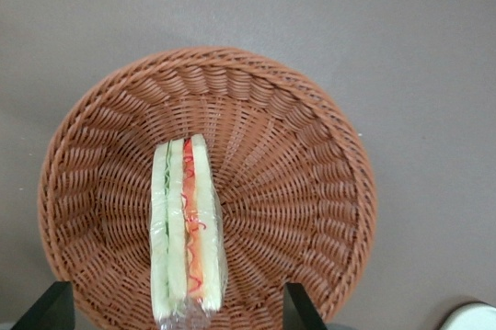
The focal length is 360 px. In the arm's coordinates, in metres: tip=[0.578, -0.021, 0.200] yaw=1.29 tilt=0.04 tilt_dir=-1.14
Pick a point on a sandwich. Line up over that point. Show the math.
Sandwich: pixel (184, 233)
Going straight down, the gripper lands at: (195, 213)
Gap right in the picture ≈ -0.008 m
Gap up in the picture ≈ -0.014 m
Picture right, in the arm's axes = (cos(yaw), sin(yaw)) = (cos(1.29), sin(1.29)) = (0.277, 0.961)
Picture up, in the arm's axes = (-sin(yaw), cos(yaw)) = (-0.961, 0.277)
Move = gap right * picture right + gap up * picture up = -0.008 * (0.277, 0.961) + (-0.014) * (-0.961, 0.277) = (0.011, -0.012) m
Target = tip + move = (0.578, -0.021) + (0.011, -0.012) = (0.589, -0.033) m
Distance to move = sqrt(0.011^2 + (-0.012)^2) = 0.016 m
Lined up before the move (within 0.02 m)? 0.016 < 0.02, so yes
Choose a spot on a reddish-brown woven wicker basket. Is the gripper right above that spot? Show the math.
Reddish-brown woven wicker basket: pixel (296, 133)
Going straight down, the gripper lands at: (195, 213)
Gap right in the picture ≈ 0.091 m
Gap up in the picture ≈ 0.054 m
Picture right, in the arm's axes = (cos(yaw), sin(yaw)) = (cos(1.29), sin(1.29)) = (0.277, 0.961)
Picture up, in the arm's axes = (-sin(yaw), cos(yaw)) = (-0.961, 0.277)
Move = gap right * picture right + gap up * picture up = 0.091 * (0.277, 0.961) + 0.054 * (-0.961, 0.277) = (-0.027, 0.102) m
Target = tip + move = (0.578, -0.021) + (-0.027, 0.102) = (0.551, 0.081) m
Distance to move = sqrt((-0.027)^2 + 0.102^2) = 0.106 m
Lined up (within 0.02 m)? 0.106 >= 0.02, so no
